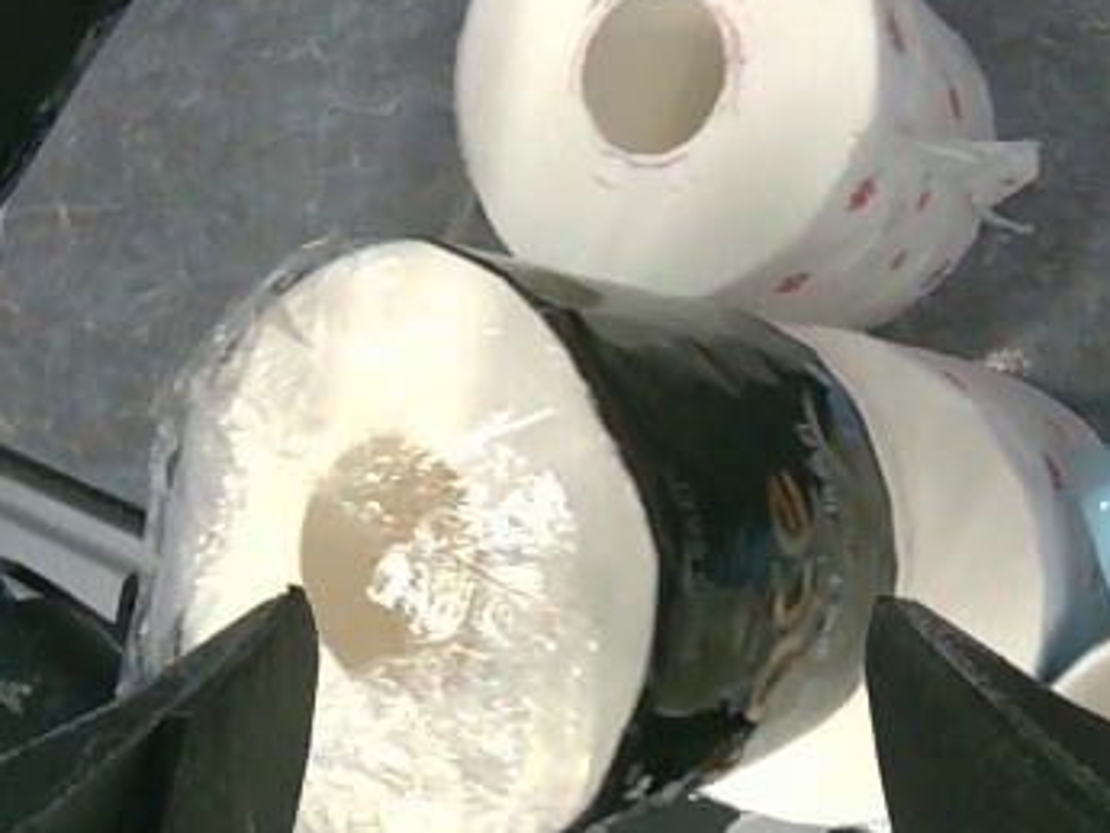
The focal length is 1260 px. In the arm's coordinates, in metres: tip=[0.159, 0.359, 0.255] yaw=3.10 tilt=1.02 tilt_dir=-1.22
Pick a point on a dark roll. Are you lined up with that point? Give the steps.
Dark roll: at (715, 541)
Where the gripper would land, going straight down: (720, 608)
Gap right in the picture ≈ -0.004 m
Gap up in the picture ≈ 0.010 m
Picture right, in the arm's axes = (cos(yaw), sin(yaw)) = (cos(3.10), sin(3.10)) = (-0.999, 0.042)
Picture up, in the arm's axes = (-sin(yaw), cos(yaw)) = (-0.042, -0.999)
Move = gap right × picture right + gap up × picture up = -0.004 × (-0.999, 0.042) + 0.010 × (-0.042, -0.999) = (0.004, -0.010) m
New position = tip + move = (0.159, 0.359) + (0.004, -0.010) = (0.163, 0.349) m
Length of the move = √(0.004² + (-0.010)²) = 0.011 m
Lined up (within 0.02 m)? 0.011 < 0.02, so yes
